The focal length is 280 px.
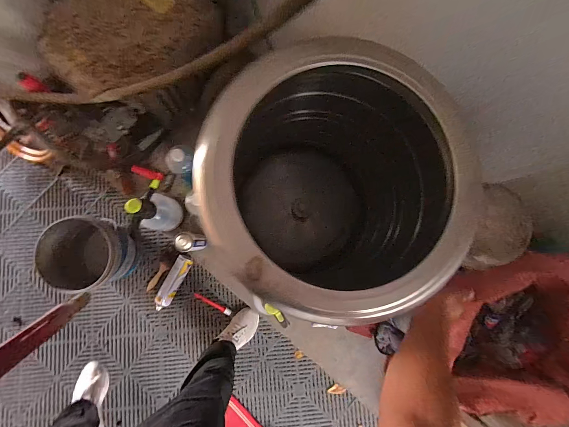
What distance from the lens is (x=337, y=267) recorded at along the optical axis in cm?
98.3

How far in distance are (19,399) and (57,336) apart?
277 mm

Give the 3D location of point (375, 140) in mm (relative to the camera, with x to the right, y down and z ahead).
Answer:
(245, -195, 740)

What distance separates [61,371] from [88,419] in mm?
398

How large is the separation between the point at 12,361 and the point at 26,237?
1.144m

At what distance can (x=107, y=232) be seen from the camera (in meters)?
0.954

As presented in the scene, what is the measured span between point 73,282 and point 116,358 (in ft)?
1.185

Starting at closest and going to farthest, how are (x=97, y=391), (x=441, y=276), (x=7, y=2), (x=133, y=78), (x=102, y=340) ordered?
(x=441, y=276), (x=133, y=78), (x=7, y=2), (x=97, y=391), (x=102, y=340)

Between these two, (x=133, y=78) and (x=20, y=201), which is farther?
(x=20, y=201)

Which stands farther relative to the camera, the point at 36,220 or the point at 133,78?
the point at 36,220

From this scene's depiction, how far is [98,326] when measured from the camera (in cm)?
115.0

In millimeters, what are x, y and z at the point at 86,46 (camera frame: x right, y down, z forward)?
(-524, -442, 732)

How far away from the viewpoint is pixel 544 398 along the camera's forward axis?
0.790 meters

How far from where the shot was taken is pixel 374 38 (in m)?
0.707

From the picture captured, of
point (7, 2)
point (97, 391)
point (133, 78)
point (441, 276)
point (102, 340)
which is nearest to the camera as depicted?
point (441, 276)

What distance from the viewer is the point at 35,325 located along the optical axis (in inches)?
15.60

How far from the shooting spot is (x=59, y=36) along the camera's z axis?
0.725 metres

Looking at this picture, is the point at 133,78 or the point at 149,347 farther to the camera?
the point at 149,347

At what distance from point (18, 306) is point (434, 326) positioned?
1520mm

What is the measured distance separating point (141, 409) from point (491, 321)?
1.364 metres

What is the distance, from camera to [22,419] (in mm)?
1090

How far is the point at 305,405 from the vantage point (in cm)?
113.5

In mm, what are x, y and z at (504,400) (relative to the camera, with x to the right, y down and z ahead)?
(696, 589, 872)
